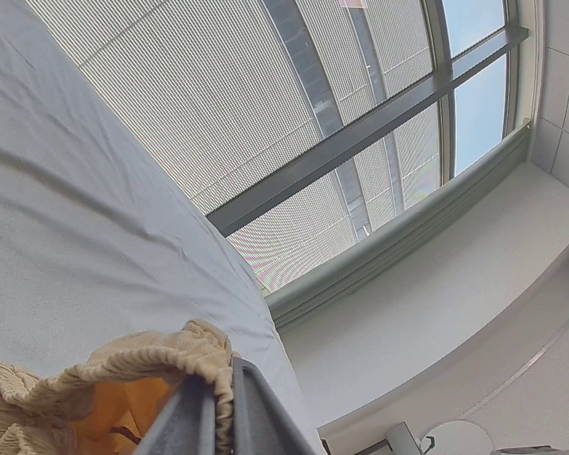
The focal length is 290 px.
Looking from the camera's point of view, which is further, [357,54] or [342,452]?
[342,452]

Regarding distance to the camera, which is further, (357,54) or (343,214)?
(343,214)

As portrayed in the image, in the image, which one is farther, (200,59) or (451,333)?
(451,333)

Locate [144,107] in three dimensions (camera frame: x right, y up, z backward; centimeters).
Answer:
(-57.1, 51.0, -104.3)

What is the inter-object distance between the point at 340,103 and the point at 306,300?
128.9 centimetres

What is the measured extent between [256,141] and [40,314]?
127.7 cm

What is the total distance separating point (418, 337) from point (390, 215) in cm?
85.4

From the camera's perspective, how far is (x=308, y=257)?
194.7cm

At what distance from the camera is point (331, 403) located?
1.790 meters

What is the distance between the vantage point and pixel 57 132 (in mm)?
437

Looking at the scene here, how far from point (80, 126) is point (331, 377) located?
2023 millimetres

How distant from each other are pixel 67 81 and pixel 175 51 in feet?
1.647

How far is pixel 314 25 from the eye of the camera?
1.143 metres

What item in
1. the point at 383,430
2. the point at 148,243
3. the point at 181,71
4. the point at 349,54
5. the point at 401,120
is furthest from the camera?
the point at 383,430

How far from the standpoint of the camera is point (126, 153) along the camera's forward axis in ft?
2.524

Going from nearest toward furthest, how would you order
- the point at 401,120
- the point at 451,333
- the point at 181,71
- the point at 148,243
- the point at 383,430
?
the point at 148,243 < the point at 181,71 < the point at 401,120 < the point at 451,333 < the point at 383,430

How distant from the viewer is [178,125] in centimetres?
116.5

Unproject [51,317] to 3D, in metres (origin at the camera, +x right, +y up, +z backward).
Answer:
(-0.261, -0.110, -0.253)

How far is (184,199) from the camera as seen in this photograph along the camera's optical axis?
1.139 m

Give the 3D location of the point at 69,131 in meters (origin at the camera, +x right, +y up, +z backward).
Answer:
(-0.459, 0.212, -0.488)

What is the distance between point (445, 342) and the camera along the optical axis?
1780 millimetres

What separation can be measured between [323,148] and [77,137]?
1.251 metres

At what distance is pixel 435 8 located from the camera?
123.5 centimetres
